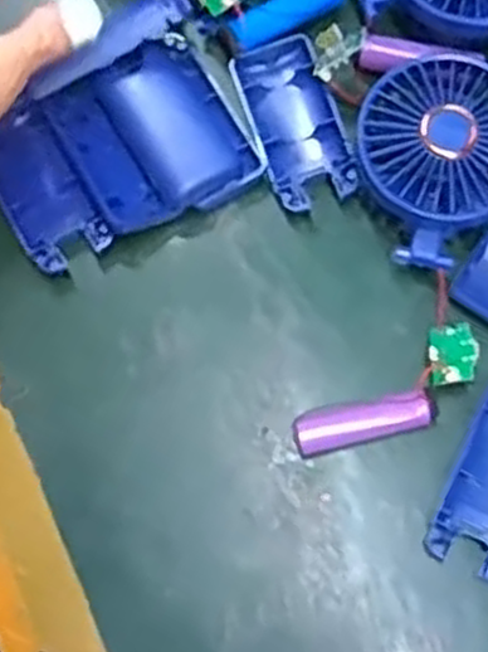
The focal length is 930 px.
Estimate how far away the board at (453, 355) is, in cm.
44.8
